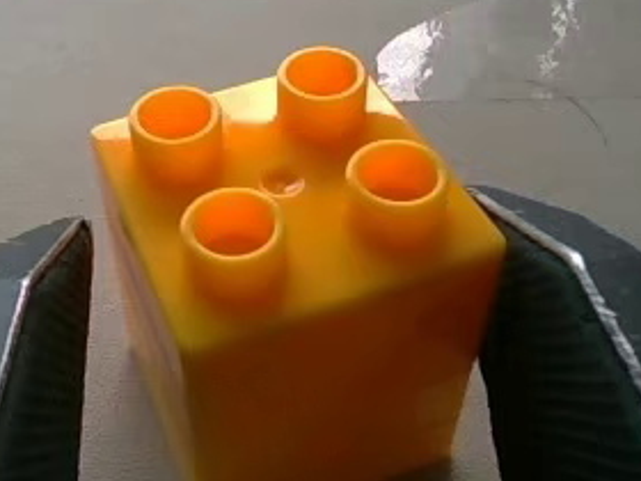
* **range to the surface at (385, 159):** 9.0 cm
* **nearer the camera, the surface at (461, 397) or the yellow studded plastic cube at (289, 278):** the yellow studded plastic cube at (289, 278)
* **estimated depth of the surface at (413, 463):** 10.7 cm
* **the surface at (131, 26) depth:** 17.8 cm
* **the surface at (555, 278) observed depth:** 8.3 cm
* **estimated depth of the surface at (607, 310):** 7.6 cm
* **the surface at (195, 397) distance from lens:** 8.4 cm
* **Euclidean distance the yellow studded plastic cube at (289, 278) to the surface at (555, 278):** 2.3 cm
